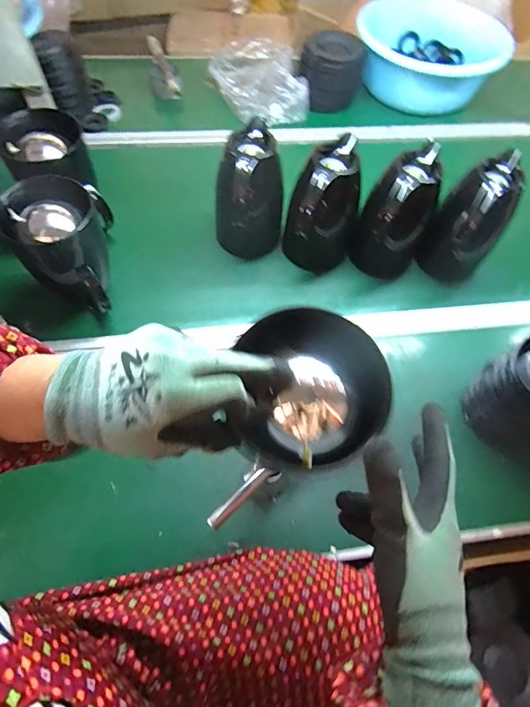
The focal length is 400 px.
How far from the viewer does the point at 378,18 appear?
1.120 meters

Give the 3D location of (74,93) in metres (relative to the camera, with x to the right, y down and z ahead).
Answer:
(-0.424, -0.578, 0.885)

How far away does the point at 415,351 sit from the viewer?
2.280 feet

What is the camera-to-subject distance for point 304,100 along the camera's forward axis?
3.149 feet

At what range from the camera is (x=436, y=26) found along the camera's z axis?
1.144m

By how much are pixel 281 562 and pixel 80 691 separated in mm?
253

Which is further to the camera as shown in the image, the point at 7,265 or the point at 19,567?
the point at 7,265

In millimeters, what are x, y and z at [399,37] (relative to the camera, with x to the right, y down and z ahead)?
(387, -908, 1143)

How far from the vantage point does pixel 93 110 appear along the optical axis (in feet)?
3.054

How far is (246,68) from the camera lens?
1.071 meters

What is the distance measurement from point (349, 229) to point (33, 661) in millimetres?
702

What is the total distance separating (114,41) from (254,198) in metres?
1.238

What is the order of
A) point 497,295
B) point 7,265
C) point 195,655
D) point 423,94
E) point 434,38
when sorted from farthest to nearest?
1. point 434,38
2. point 423,94
3. point 497,295
4. point 7,265
5. point 195,655

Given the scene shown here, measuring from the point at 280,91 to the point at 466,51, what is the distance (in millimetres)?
644

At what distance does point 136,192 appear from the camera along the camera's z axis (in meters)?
0.902

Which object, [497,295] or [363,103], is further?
[363,103]

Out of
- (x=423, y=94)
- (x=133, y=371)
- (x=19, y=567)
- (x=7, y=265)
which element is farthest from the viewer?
(x=423, y=94)

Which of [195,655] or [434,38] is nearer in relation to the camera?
[195,655]

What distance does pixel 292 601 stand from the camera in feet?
1.315

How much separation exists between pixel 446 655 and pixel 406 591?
38 mm

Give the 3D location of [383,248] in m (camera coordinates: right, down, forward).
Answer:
(0.218, -0.194, 0.733)

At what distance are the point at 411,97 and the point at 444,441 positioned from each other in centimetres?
107.0

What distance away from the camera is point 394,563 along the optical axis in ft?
0.813
